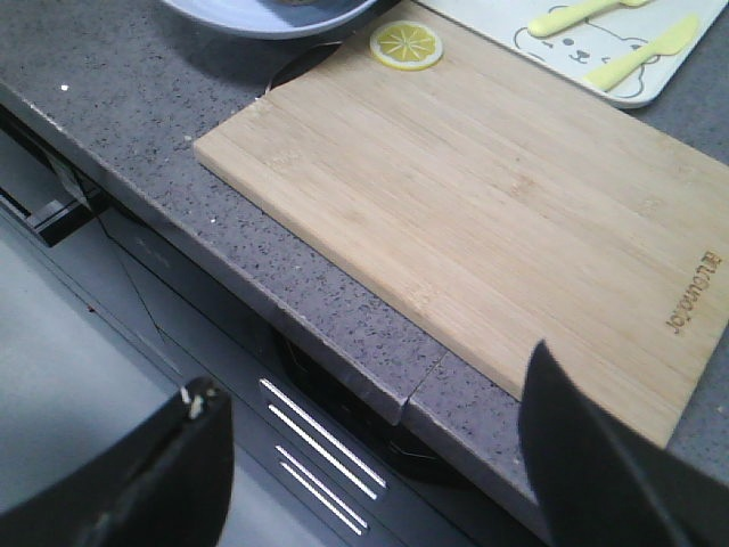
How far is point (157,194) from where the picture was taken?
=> 14.6 in
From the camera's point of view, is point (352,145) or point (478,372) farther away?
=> point (352,145)
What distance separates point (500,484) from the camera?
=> 11.4 in
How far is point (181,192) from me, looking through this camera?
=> 14.7 in
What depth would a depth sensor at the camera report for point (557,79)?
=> 17.1 in
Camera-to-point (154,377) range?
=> 45.0 in
